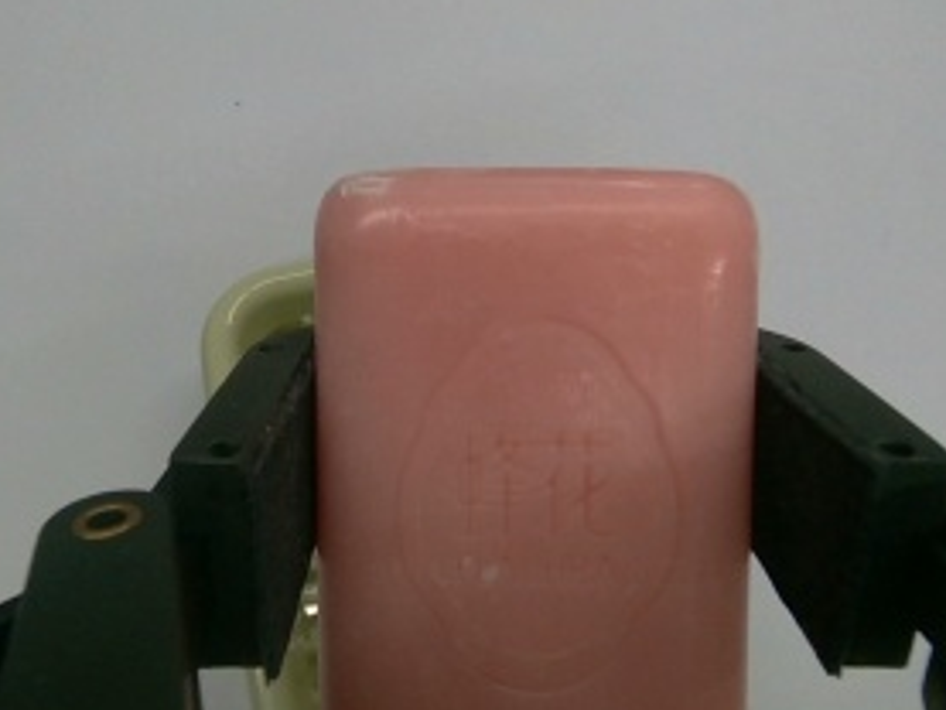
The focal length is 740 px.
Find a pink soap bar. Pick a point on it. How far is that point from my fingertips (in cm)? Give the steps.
Where the fingertips would meet: at (507, 387), depth ≈ 11.4 cm
Pink soap bar: at (537, 305), depth ≈ 7.9 cm
Forward = object depth − fingertip depth = 7.9 − 11.4 = -3.5 cm
Right of the fingertips ≈ 0.0 cm
Down from the fingertips ≈ -1.1 cm
Total distance = √(forward² + right² + down²) = √((-3.5)² + 0.0² + (-1.1)²) = 3.7 cm
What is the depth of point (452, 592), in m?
0.078
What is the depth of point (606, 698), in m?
0.078
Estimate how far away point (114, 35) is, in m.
0.256
